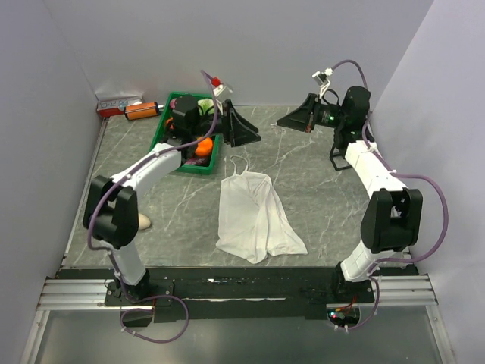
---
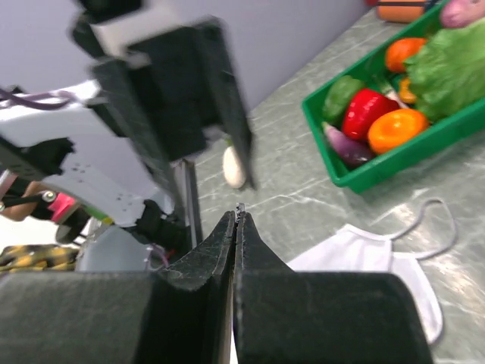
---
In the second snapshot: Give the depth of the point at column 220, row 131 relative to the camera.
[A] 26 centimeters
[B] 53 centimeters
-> A
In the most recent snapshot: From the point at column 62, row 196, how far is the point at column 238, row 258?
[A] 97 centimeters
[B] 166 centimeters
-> B
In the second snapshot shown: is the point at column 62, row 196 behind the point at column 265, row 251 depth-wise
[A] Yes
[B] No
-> A
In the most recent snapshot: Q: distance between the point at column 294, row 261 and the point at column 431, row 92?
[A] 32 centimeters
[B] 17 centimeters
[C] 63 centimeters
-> A
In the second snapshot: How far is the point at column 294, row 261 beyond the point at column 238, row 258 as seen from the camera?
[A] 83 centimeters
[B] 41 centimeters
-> B
